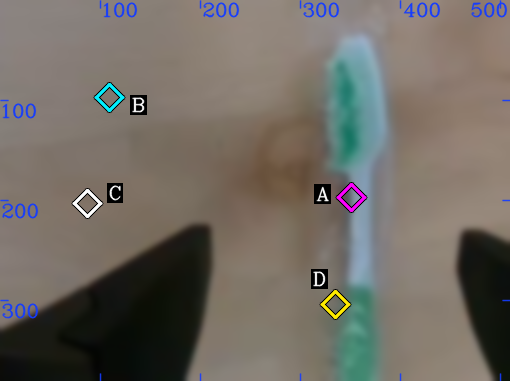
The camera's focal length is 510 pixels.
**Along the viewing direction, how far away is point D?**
0.148 meters

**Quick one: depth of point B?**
0.120 meters

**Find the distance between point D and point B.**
0.084 meters

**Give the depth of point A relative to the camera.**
0.140 meters

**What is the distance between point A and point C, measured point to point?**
0.068 meters

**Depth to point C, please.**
0.126 meters

